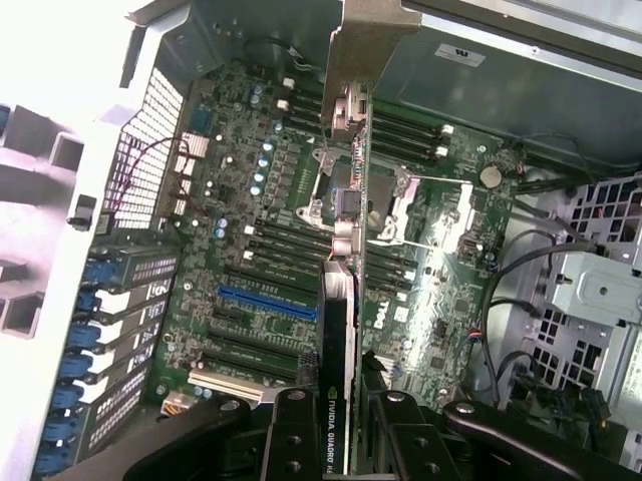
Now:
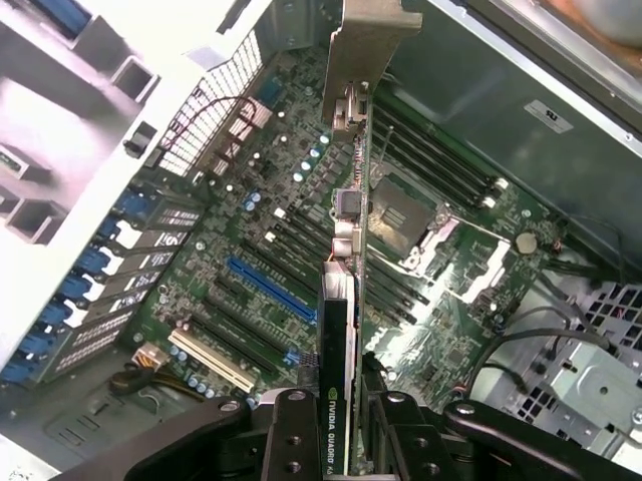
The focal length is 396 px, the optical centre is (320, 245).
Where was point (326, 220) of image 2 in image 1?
[296, 221]
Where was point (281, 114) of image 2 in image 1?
[219, 137]
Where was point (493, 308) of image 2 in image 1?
[480, 248]
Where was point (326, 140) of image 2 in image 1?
[270, 147]
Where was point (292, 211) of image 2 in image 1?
[261, 224]
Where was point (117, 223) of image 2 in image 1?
[96, 294]
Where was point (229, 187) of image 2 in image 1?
[194, 223]
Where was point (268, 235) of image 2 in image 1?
[246, 255]
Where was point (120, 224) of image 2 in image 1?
[99, 294]
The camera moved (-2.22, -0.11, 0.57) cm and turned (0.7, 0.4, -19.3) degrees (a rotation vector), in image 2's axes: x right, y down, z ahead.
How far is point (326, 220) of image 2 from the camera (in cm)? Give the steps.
Same point in image 1: (296, 221)
Lens distortion: small
Without the rotation = (296, 221) rotated by (-0.7, -0.4, 19.3) degrees = (302, 219)
Shift in x = 302 - 326 = -24 px
Pixels from centre = 302 - 320 = -18 px
Depth = (focal length * move right - pixels from centre * move ahead) / shift = (396 * (-2.22) - (-18) * 0.57) / (-24) = (-879.12 - (-10.26)) / (-24) = -868.86 / (-24) = 36.2 cm
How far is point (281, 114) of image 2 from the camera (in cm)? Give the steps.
Same point in image 1: (219, 137)
Lens distortion: small
Without the rotation = (219, 137) rotated by (-0.7, -0.4, 19.3) degrees = (257, 114)
Shift in x = 257 - 281 = -24 px
Pixels from centre = 257 - 320 = -63 px
Depth = (focal length * move right - pixels from centre * move ahead) / shift = (396 * (-2.22) - (-63) * 0.57) / (-24) = (-879.12 - (-35.91)) / (-24) = -843.21 / (-24) = 35.1 cm
